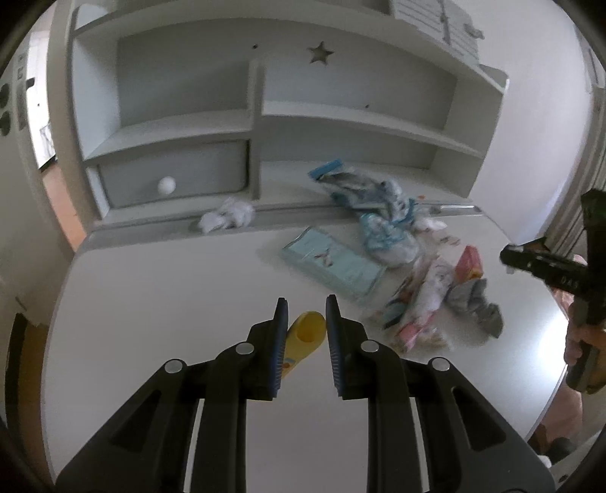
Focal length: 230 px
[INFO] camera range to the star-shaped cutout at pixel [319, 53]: 0.303m
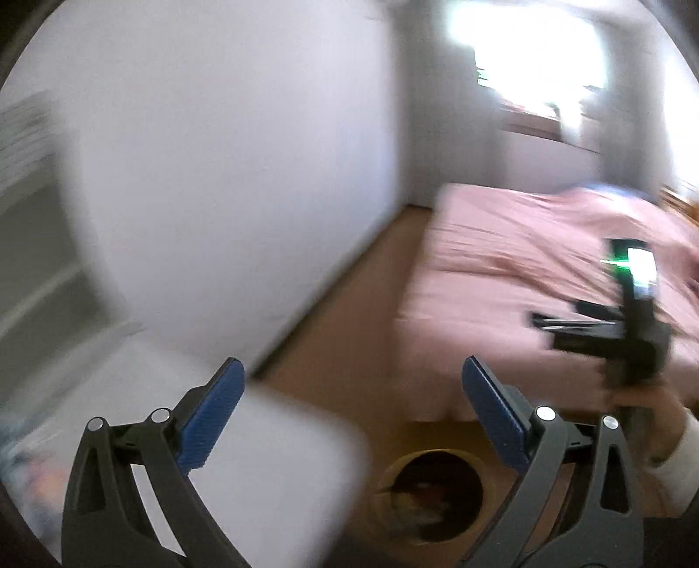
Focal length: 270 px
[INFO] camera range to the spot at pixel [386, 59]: 1.433m
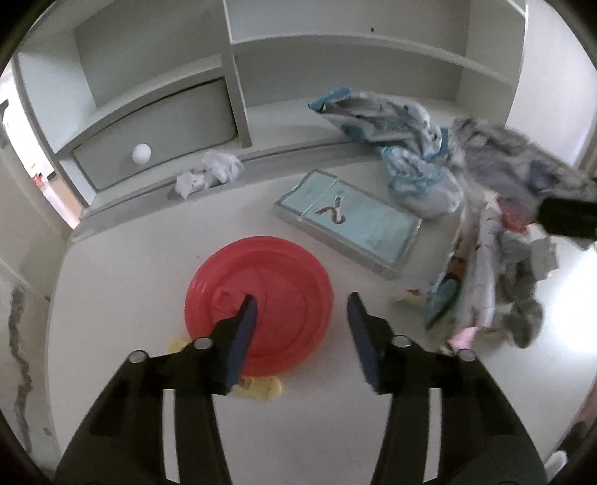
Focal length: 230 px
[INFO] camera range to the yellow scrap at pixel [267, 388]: 0.108m
